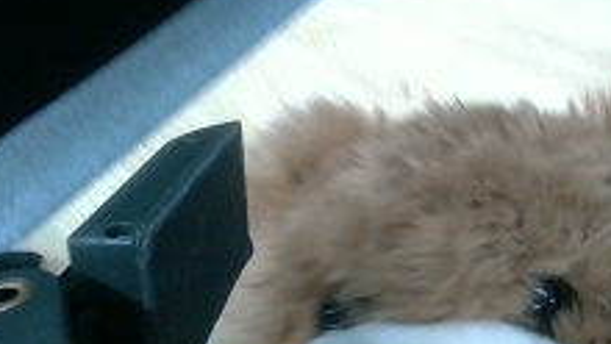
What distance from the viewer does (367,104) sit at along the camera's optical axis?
0.43 m

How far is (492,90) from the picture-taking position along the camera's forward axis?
1.321ft

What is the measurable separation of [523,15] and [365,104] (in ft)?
0.46

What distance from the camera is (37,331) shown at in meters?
0.07

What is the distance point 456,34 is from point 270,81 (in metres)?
0.15

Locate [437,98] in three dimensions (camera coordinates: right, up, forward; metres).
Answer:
(0.093, 0.052, 0.414)

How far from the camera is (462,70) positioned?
0.42m

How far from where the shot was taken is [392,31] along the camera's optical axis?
46.9 centimetres

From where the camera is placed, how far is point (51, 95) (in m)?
1.33

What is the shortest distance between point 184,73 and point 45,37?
28.8 cm

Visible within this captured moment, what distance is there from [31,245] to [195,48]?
1.09 m

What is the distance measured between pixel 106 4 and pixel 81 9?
54 mm

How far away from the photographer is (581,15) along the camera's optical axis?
418 mm

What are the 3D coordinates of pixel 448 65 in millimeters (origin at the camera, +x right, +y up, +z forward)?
(106, 78, 430)

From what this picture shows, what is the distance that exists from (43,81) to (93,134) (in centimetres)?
14.8

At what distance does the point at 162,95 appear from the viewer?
139.3 centimetres

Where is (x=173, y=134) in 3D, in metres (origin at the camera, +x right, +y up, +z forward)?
(-0.097, 0.029, 0.473)

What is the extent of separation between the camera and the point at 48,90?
4.343 feet
